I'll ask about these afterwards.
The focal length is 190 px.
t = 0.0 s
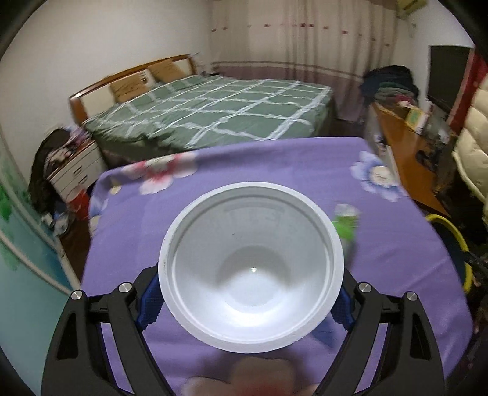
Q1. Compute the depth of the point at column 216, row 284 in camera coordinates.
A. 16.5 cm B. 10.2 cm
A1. B

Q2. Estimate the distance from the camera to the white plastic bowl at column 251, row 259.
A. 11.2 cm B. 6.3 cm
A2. A

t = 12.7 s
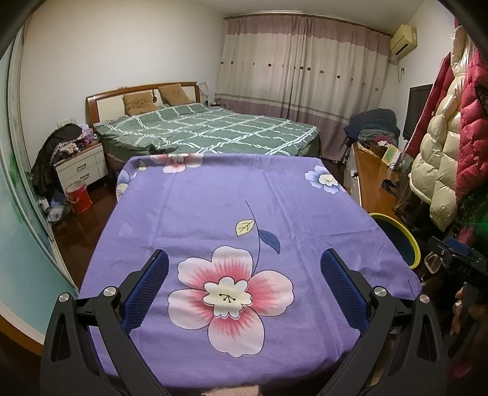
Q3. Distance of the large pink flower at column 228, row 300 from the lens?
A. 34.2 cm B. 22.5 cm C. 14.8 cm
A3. B

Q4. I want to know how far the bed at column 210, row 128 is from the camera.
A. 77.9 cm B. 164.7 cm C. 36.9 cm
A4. B

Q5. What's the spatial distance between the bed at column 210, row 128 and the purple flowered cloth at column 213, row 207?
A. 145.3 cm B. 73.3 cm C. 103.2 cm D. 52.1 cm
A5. A

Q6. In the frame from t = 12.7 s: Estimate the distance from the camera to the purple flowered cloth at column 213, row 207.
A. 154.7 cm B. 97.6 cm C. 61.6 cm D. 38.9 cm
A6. D

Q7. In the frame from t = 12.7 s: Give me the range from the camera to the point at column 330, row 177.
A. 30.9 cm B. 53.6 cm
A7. B

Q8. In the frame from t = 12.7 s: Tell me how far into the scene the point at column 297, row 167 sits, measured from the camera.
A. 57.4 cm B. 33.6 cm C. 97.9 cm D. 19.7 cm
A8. A

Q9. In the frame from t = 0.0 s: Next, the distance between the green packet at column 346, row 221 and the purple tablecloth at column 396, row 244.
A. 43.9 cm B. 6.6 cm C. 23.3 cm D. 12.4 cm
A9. D

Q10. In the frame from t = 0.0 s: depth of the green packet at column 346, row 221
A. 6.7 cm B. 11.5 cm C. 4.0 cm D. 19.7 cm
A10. D

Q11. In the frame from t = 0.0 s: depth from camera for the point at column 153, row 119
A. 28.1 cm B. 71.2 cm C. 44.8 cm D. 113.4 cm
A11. D

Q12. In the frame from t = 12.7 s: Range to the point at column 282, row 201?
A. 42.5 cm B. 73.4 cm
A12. A

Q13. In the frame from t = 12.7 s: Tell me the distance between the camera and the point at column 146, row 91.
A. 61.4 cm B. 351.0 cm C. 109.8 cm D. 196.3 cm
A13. D

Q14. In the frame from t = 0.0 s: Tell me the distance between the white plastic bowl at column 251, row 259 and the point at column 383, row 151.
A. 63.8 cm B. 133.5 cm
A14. B

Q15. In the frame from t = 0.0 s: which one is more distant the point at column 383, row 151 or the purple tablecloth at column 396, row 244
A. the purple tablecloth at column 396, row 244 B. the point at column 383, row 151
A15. B

